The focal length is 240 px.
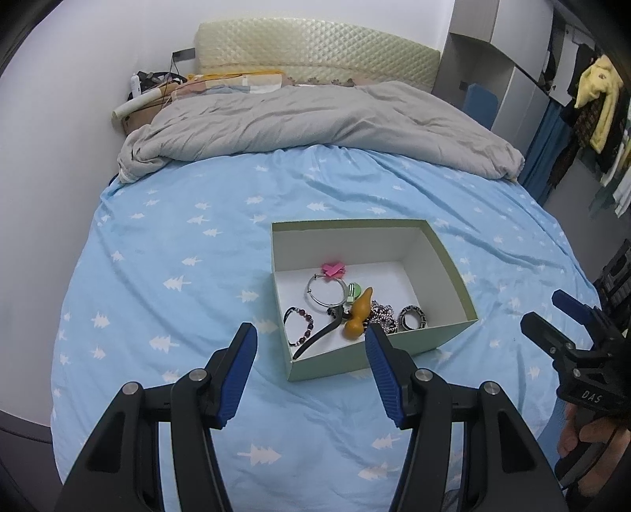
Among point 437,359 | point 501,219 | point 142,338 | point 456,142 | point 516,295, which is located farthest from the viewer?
point 456,142

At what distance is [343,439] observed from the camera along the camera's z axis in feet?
0.808

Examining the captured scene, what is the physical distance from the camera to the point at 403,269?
1.386 feet

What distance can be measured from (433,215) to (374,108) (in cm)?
51.9

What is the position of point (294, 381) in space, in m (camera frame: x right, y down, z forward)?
(-0.020, 0.149, 0.286)

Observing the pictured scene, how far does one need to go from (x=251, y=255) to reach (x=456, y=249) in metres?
0.431

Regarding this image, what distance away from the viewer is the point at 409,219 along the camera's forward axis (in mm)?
344

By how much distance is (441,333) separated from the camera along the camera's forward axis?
0.843ft

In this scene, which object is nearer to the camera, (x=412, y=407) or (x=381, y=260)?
(x=412, y=407)

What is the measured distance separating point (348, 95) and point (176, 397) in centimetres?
124.9

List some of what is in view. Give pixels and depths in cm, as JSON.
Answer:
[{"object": "bed", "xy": [165, 275], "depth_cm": 36.1}, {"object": "grey duvet", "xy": [315, 126], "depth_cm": 62.2}, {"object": "green box", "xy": [355, 360], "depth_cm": 26.1}]

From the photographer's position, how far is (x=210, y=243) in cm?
41.4

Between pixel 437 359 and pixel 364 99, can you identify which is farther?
pixel 364 99

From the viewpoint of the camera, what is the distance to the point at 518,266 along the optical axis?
470 millimetres

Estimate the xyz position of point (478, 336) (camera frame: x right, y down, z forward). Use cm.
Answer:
(30.1, 12.8, 34.5)

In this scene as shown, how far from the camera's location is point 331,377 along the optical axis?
297mm

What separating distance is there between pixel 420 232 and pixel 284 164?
388 mm

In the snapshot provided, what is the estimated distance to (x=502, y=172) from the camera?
741 millimetres
